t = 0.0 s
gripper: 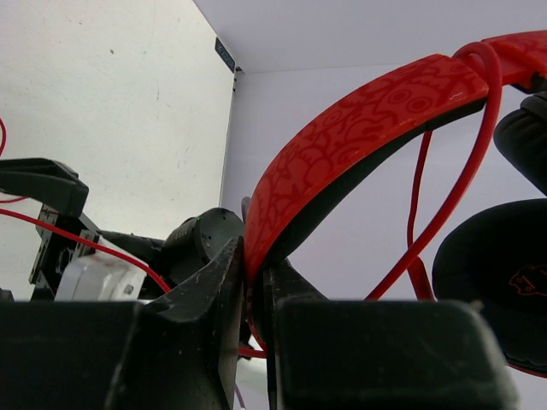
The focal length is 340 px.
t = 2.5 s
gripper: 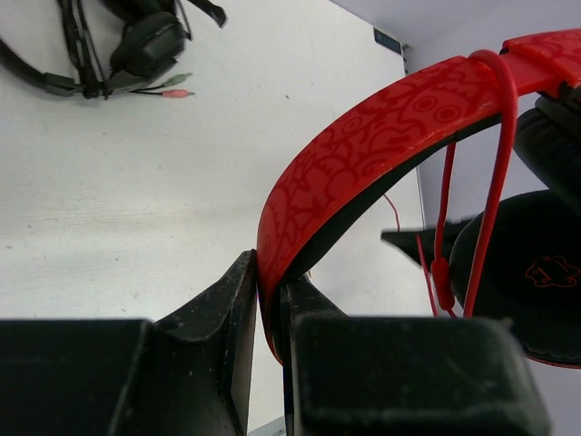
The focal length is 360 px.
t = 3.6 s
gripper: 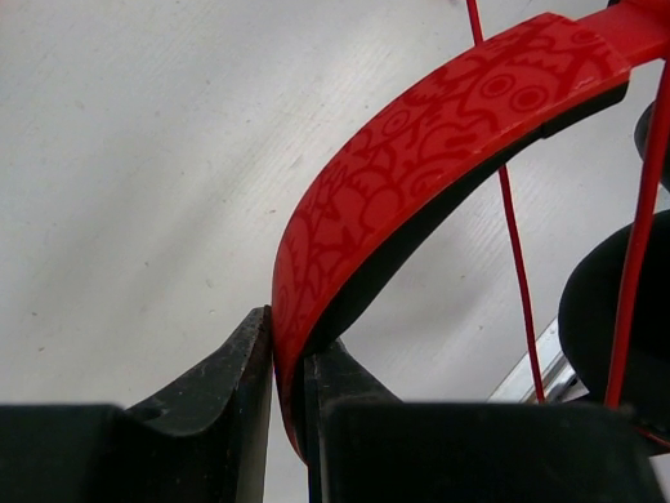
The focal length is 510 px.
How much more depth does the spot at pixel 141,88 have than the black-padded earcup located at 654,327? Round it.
7 in
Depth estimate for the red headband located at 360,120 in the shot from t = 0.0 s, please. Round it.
4 in
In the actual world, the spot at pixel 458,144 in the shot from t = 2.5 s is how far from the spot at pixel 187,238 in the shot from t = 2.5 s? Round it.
27 in
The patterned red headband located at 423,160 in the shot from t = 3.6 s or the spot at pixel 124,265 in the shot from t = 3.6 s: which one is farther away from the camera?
the spot at pixel 124,265 in the shot from t = 3.6 s
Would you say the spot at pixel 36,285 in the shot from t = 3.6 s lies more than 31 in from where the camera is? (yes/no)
no
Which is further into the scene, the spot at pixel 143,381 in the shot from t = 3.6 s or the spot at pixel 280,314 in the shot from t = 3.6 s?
the spot at pixel 143,381 in the shot from t = 3.6 s
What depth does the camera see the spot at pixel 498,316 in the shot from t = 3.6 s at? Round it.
14 in
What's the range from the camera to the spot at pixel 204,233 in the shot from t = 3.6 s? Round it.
14 in
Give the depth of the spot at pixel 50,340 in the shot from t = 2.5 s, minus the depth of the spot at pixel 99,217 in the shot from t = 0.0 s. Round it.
-17 in
